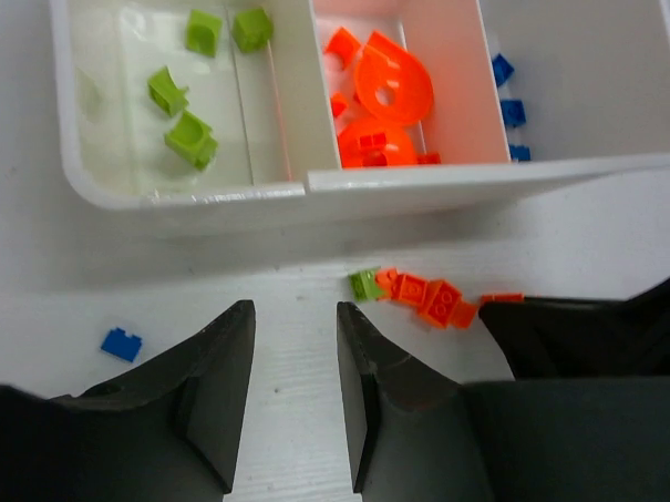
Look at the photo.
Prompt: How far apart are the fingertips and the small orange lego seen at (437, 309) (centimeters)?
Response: approx 12.0 cm

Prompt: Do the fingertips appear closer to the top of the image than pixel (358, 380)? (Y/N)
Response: Y.

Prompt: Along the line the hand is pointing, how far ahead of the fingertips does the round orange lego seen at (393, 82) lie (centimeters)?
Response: 14.7 cm from the fingertips.

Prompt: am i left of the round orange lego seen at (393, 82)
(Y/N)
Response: Y

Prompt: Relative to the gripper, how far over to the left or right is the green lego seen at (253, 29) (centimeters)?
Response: 2.7 cm to the left to line up with the green lego seen at (253, 29).

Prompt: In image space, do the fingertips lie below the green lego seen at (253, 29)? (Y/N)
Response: Y.

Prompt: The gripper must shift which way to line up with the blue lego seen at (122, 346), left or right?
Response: For the blue lego seen at (122, 346), it's left.

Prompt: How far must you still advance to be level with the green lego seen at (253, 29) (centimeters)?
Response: Estimated 15.3 cm.

